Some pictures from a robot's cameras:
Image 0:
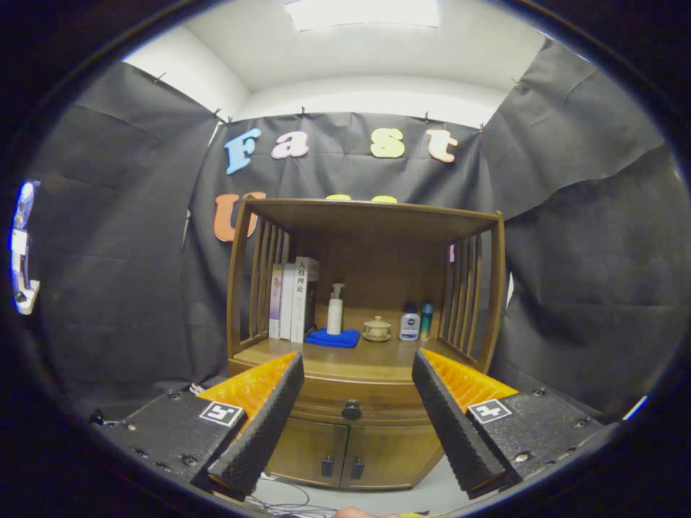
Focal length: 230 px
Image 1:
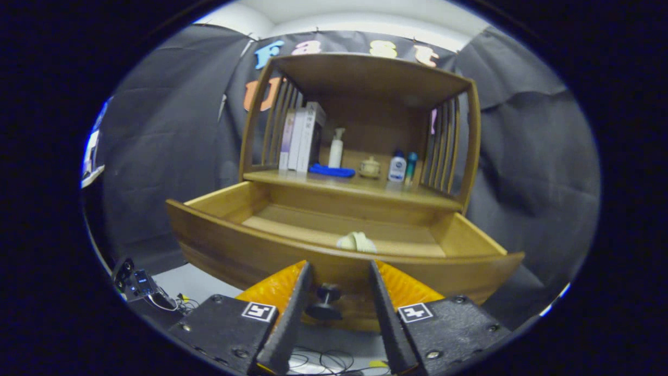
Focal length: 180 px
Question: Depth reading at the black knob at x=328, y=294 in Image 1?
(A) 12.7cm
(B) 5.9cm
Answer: A

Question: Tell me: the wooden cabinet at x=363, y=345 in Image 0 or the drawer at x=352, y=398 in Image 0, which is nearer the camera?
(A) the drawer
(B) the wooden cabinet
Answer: A

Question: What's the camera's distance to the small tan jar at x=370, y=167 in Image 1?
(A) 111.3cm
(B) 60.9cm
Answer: B

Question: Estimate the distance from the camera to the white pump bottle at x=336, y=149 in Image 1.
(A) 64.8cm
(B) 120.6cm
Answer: A

